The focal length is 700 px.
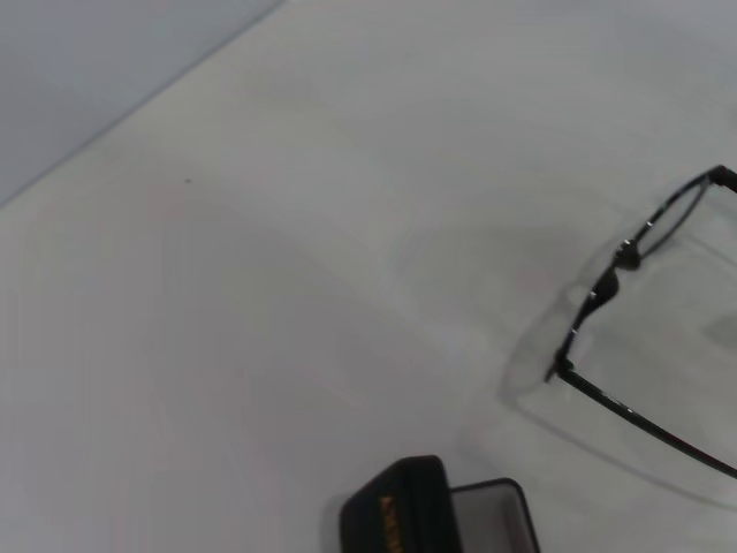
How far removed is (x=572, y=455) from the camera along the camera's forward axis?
33.8 centimetres

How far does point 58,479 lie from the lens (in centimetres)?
33.9

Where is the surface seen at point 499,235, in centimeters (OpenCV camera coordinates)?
(7.9, -2.5, 40.3)

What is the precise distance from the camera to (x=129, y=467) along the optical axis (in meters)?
0.34

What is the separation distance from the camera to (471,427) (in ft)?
1.11

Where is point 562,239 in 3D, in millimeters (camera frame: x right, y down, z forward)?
(115, -23, 401)

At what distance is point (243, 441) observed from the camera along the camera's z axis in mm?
339

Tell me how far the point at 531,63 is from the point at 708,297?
194 millimetres

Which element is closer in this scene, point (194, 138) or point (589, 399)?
point (589, 399)

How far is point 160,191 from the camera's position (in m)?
0.42

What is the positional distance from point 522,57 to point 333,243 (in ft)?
0.64

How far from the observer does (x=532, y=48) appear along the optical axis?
481 millimetres

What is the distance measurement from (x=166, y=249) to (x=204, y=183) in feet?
0.17

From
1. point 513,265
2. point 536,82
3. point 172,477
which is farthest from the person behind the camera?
point 536,82

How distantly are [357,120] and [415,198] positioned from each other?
7.3 cm

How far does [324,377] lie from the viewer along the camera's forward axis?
1.166 feet

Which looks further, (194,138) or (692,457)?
(194,138)
